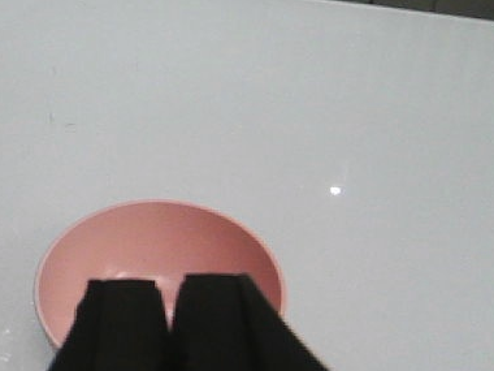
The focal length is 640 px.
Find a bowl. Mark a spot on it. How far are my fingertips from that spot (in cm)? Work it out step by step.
Where the fingertips would meet: pixel (171, 326), depth ≈ 11.7 cm
Bowl: pixel (160, 242), depth ≈ 40.4 cm
Ahead = object depth - fingertip depth = 40.4 - 11.7 = 28.7 cm
Right of the fingertips ≈ 0.1 cm
Down from the fingertips ≈ 2.6 cm
Total distance = √(ahead² + right² + down²) = √(28.7² + 0.1² + 2.6²) = 28.8 cm
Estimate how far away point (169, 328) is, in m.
0.10
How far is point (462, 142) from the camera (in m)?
0.57
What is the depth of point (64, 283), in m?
0.38
